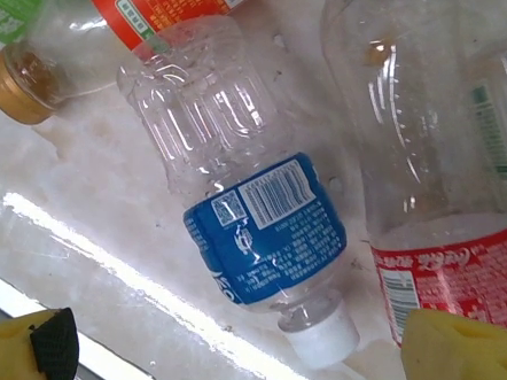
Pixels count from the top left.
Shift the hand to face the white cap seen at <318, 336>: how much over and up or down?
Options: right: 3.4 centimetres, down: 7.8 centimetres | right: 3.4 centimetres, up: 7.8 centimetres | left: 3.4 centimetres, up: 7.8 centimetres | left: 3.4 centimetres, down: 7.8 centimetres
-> right: 3.4 centimetres, down: 7.8 centimetres
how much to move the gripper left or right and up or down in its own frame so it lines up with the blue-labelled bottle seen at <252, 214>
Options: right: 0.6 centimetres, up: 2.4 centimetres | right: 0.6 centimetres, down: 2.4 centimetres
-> right: 0.6 centimetres, down: 2.4 centimetres
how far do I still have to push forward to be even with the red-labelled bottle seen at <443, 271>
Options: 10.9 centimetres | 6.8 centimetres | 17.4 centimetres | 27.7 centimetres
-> 6.8 centimetres
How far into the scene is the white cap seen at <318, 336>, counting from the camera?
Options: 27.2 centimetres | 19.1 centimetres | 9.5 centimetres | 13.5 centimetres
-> 19.1 centimetres
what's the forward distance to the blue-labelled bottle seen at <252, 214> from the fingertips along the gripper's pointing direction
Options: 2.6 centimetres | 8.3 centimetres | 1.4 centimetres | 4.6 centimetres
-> 8.3 centimetres
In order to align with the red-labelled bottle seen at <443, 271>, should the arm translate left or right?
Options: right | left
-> right
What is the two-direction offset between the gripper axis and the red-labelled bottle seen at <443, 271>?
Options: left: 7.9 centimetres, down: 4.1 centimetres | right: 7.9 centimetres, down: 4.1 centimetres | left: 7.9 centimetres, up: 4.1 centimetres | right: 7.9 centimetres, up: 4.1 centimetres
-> right: 7.9 centimetres, down: 4.1 centimetres
